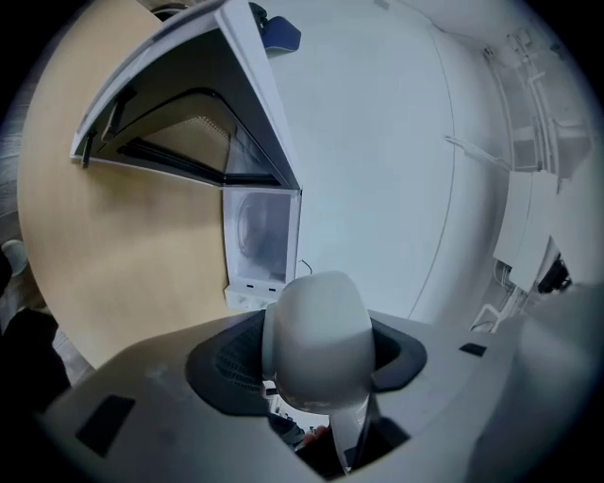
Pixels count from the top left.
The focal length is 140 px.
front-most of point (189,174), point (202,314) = point (189,174)
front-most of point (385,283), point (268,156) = point (268,156)
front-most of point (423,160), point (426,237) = point (423,160)
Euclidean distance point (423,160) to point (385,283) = 93.8 centimetres
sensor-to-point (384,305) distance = 107.5 centimetres
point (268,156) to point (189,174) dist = 18.4 centimetres
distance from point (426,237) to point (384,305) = 65.5 centimetres
